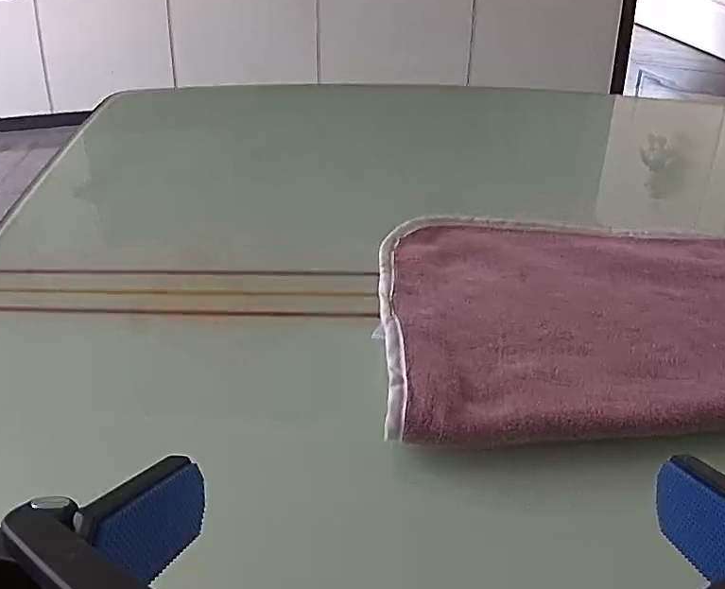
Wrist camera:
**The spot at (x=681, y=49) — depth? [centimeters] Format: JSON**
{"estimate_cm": 245.9}

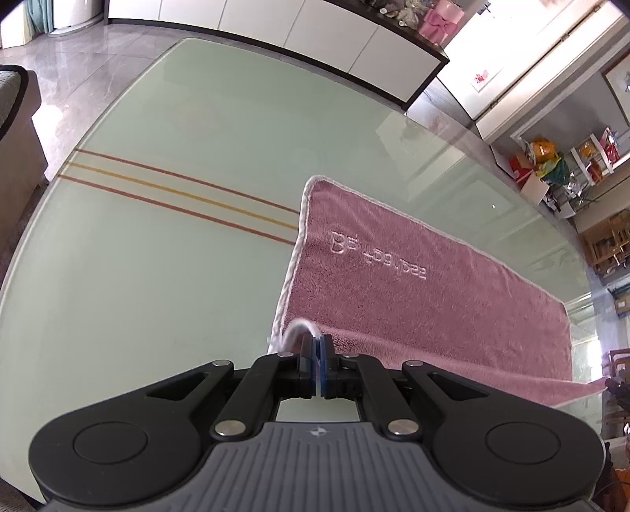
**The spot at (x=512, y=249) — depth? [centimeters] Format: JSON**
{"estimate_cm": 49.9}

